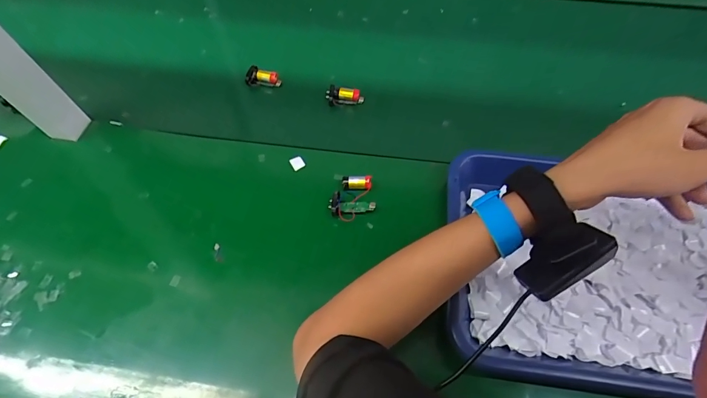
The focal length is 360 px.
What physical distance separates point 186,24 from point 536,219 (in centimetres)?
63.6

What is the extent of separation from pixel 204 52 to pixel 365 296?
52.9cm

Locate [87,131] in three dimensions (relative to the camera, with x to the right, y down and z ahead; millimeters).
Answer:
(-371, -94, 504)

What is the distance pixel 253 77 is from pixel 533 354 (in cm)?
50.8

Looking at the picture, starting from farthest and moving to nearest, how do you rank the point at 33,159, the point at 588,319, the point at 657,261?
the point at 33,159, the point at 657,261, the point at 588,319

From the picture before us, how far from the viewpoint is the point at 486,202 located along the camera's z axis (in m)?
0.282

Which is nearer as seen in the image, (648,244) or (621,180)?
(621,180)

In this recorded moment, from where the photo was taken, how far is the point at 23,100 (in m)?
0.432

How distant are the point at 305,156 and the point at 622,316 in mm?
396

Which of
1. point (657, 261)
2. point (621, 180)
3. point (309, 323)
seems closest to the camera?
point (621, 180)

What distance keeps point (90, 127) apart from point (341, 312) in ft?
1.514

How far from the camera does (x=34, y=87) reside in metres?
0.429

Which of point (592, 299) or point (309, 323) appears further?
point (592, 299)

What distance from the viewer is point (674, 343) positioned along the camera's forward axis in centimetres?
34.3

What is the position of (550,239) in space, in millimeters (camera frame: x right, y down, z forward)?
(141, 29, 259)

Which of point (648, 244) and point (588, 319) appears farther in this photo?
point (648, 244)

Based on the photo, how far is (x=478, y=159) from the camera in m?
0.447

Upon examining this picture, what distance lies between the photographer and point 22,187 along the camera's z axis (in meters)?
0.462

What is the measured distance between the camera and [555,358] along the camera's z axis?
0.338 m

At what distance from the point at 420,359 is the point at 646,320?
228 millimetres

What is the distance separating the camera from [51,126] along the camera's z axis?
479 millimetres

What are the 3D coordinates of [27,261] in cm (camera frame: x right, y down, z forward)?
(-37.0, 7.0, 41.0)

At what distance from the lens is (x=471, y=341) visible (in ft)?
1.163
